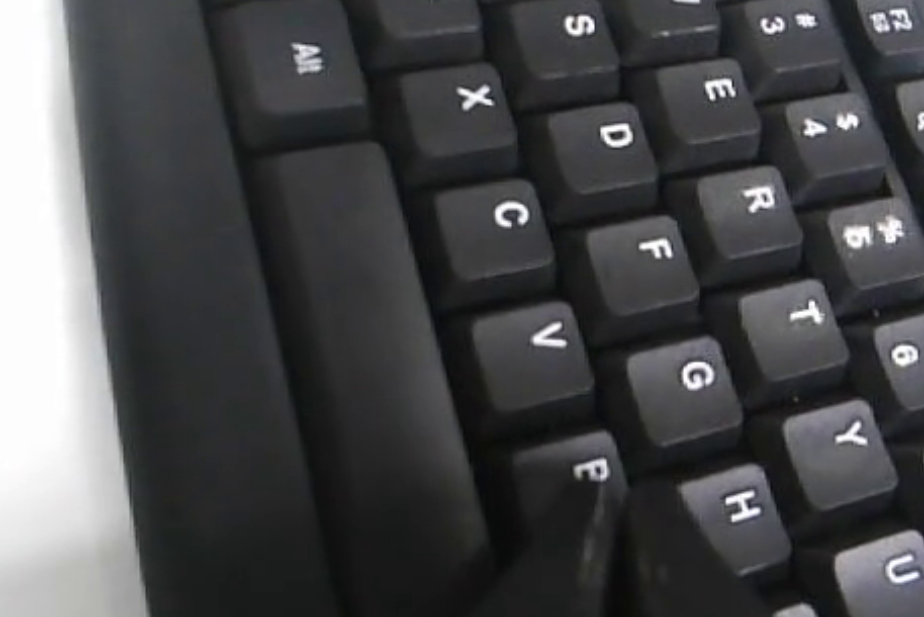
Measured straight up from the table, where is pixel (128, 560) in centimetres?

It's 0.0 cm up.

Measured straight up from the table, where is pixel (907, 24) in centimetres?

Its height is 2.3 cm.

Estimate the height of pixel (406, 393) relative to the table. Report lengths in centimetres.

Its height is 1.9 cm.

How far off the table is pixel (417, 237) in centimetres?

It's 1.7 cm up.

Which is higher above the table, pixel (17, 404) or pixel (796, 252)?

It's pixel (796, 252).

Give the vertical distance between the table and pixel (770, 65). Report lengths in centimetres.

Its height is 2.3 cm.

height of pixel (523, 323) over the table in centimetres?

Its height is 2.1 cm.

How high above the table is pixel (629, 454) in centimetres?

Its height is 2.0 cm.

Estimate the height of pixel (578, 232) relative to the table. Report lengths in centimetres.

It's 2.1 cm up.

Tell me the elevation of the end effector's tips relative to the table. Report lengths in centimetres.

The tips are 2.7 cm up.

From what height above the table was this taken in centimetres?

It's 14.6 cm up.

